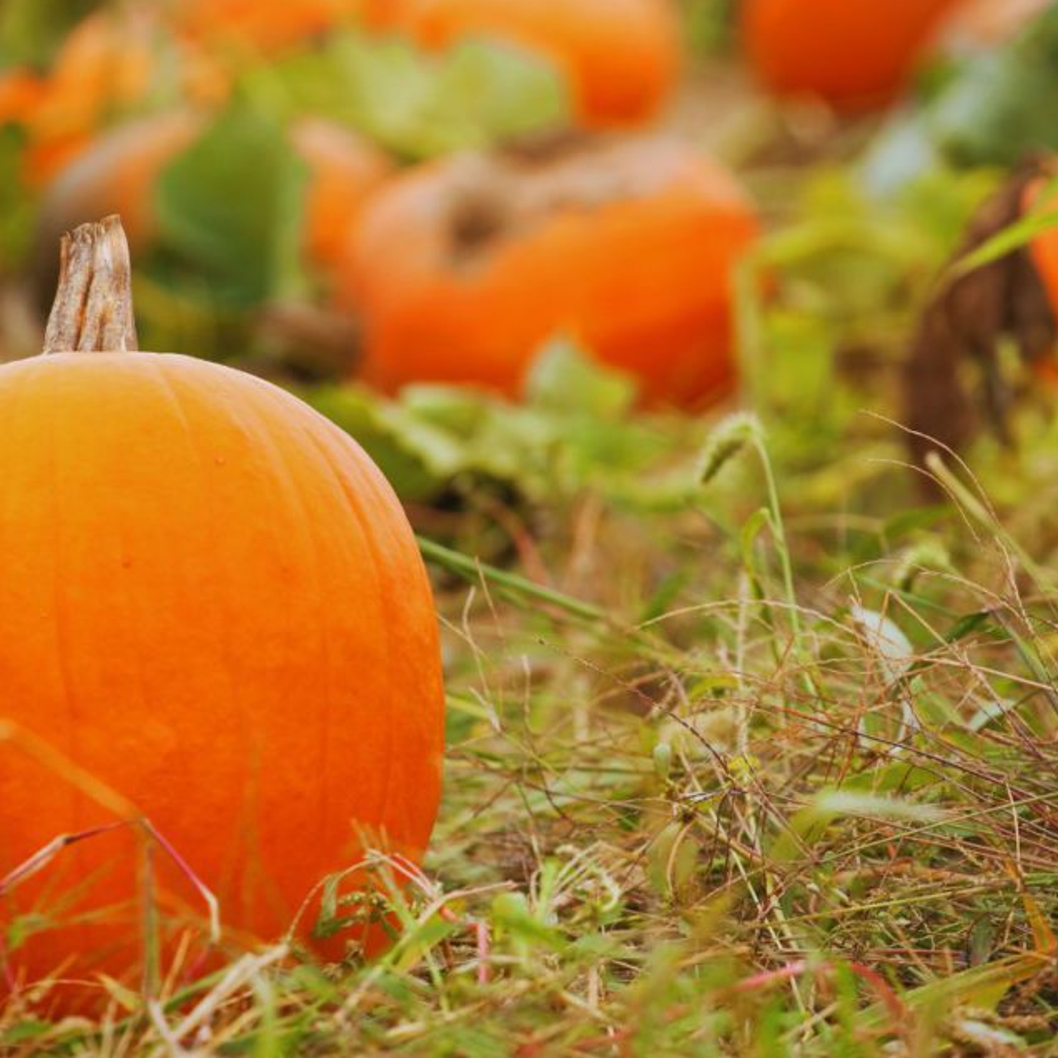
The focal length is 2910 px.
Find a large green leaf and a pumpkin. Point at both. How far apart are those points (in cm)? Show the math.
Large green leaf: at (238, 210), depth: about 205.7 cm
Pumpkin: at (87, 676), depth: about 114.2 cm
Gap across the image: about 27.7 cm
Depth gap = 205.7 - 114.2 = 91.5 cm
Total distance = sqrt(gap across the image^2 + depth gap^2) = sqrt(27.7^2 + 91.5^2) = 95.6 cm
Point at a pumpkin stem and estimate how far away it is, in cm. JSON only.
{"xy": [93, 291], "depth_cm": 124.8}
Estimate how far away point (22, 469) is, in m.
1.16
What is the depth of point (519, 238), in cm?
198.5
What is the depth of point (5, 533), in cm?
115.3
